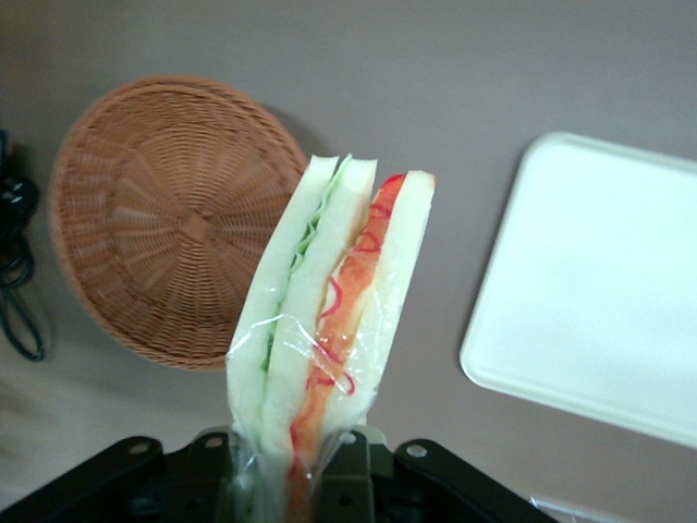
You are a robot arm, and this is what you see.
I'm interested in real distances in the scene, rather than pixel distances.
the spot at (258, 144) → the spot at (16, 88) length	0.296m
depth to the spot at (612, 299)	0.423m
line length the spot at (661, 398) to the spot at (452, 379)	0.214m
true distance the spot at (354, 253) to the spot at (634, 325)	0.419m
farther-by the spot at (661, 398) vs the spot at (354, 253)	0.312m
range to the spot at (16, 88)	0.471m
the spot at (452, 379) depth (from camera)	0.471m
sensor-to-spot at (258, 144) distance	0.421m
